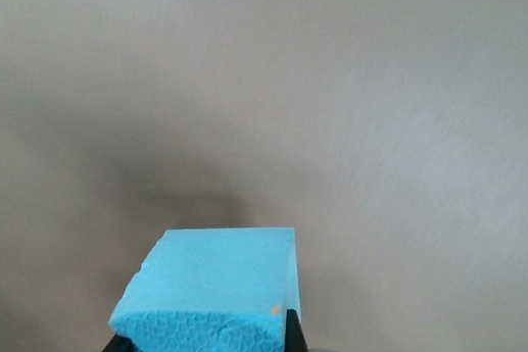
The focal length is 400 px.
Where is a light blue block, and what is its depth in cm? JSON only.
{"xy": [201, 312], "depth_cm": 11.6}
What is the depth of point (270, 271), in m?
0.134
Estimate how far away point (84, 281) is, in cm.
25.9
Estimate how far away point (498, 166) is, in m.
0.215
